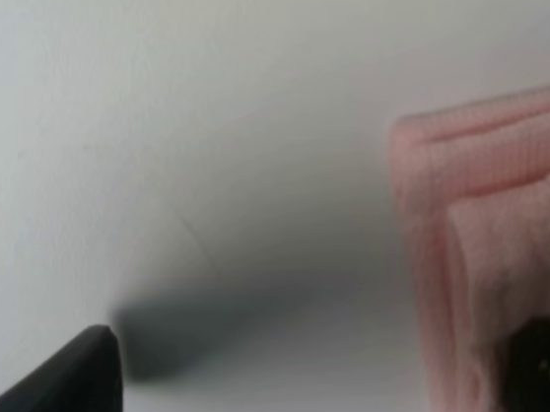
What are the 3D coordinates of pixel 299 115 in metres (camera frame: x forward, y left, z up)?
(0.101, -0.004, 0.015)

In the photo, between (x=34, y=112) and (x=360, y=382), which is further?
(x=360, y=382)

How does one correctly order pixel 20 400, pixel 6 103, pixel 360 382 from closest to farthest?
pixel 20 400 → pixel 6 103 → pixel 360 382

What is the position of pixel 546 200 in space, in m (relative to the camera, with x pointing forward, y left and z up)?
(0.094, -0.042, 0.001)

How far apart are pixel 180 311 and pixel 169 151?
0.03m

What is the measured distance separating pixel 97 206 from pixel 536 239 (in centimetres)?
7.5

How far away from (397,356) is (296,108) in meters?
0.06

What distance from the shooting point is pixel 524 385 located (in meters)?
0.10

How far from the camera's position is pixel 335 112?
10.1 cm

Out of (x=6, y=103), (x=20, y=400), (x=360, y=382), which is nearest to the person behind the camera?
(x=20, y=400)

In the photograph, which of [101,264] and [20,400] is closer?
[20,400]

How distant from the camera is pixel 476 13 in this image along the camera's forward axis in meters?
0.09

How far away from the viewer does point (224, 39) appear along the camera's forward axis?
0.317 feet

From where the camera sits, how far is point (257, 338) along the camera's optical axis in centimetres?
12.1

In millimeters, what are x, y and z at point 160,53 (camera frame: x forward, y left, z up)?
(98, 19, 25)

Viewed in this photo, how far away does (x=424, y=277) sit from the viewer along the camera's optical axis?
0.11 m

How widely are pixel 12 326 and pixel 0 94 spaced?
0.05m

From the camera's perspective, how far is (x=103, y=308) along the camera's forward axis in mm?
120

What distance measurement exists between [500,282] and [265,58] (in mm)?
52

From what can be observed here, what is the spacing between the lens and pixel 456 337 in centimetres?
11.1

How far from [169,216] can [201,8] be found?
3.8 cm

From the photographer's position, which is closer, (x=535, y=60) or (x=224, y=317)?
(x=535, y=60)

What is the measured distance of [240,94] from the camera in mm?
100
